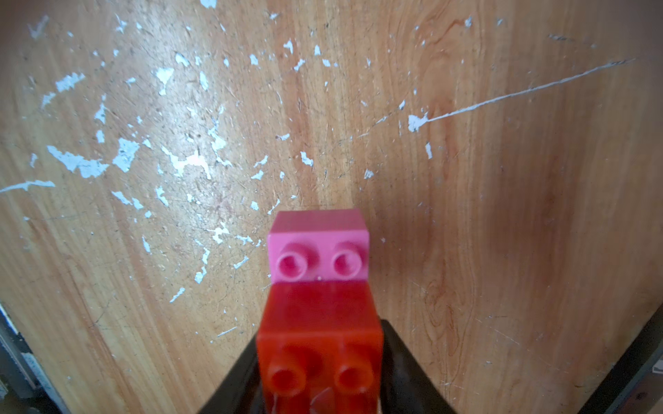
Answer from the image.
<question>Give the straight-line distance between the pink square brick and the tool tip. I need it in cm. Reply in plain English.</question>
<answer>4.6cm, roughly.</answer>
